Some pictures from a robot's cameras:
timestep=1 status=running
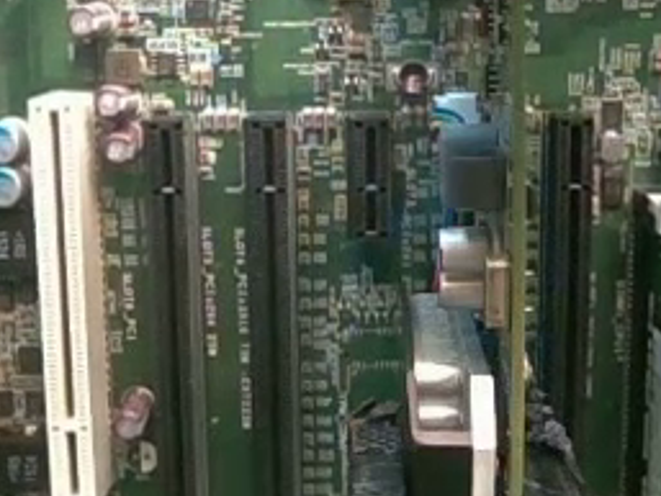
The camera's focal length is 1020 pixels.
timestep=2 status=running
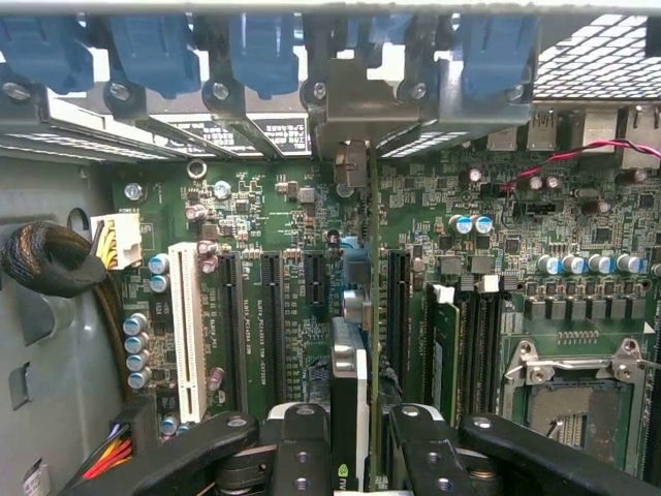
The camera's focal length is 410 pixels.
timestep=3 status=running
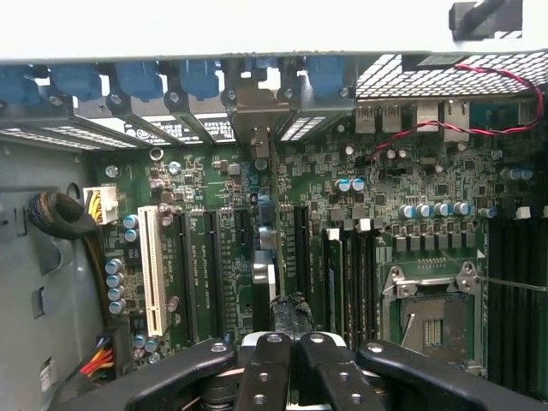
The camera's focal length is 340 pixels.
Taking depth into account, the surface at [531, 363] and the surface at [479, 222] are 5 inches apart.
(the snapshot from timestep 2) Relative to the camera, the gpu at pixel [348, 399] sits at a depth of 5 inches.
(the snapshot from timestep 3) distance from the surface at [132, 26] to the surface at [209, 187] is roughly 6 inches
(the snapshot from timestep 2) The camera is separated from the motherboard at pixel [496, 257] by 8 inches.
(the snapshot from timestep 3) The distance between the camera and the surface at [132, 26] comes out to 3 inches.
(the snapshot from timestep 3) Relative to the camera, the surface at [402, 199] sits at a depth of 9 inches.
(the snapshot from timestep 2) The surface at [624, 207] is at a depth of 8 inches.
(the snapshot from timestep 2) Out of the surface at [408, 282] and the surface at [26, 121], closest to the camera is the surface at [26, 121].
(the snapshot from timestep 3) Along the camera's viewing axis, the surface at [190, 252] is 9 inches out.
